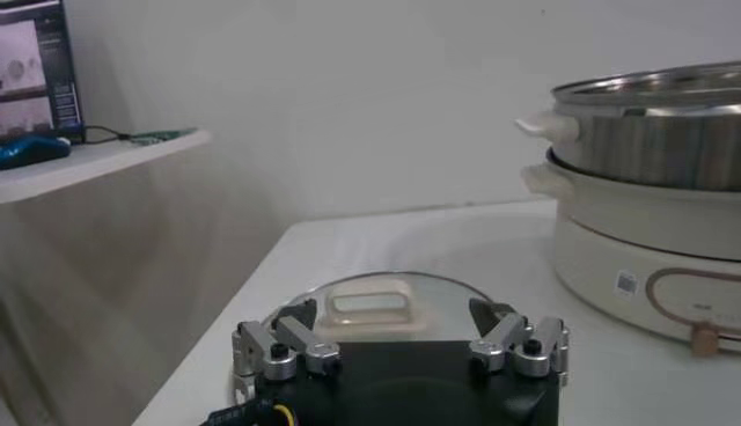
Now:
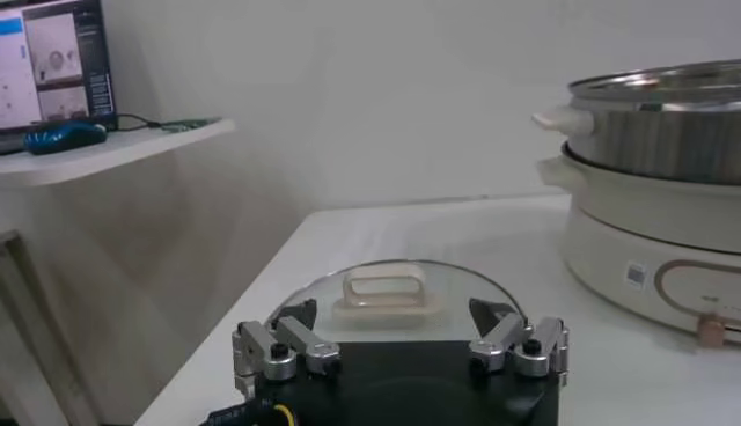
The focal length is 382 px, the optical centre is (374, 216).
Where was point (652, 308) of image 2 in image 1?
[644, 317]
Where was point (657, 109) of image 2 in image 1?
[641, 114]
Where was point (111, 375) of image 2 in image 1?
[84, 400]
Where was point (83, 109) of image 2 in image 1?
[47, 121]
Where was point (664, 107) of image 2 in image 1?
[647, 111]
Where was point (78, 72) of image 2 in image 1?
[40, 82]
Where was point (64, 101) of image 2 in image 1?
[26, 113]
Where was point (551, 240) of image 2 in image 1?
[538, 247]
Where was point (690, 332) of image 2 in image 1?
[684, 342]
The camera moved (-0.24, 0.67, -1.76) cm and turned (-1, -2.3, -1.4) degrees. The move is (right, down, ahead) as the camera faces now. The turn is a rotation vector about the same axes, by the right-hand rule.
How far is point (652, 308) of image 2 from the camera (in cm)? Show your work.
In image 1: (644, 317)
Lens distortion: small
With the camera's turn undone = (644, 317) rotated by (1, 2.3, 1.4) degrees = (664, 320)
Shift in x = 664 - 652 = 12 px
Pixels from centre = 664 - 374 = 290 px
Depth = (focal length · move right - pixels from centre · move ahead) / shift = (382 · (-0.24) - 290 · (-1.76)) / 12 = (-91.68 - (-510.4)) / 12 = 418.72 / 12 = 34.9 cm
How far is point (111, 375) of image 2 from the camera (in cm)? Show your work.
In image 1: (84, 400)
Lens distortion: small
With the camera's turn undone = (84, 400) rotated by (1, 2.3, 1.4) degrees = (105, 380)
Shift in x = 105 - 111 = -6 px, too small to triangulate
Depth ≈ 109.2 cm
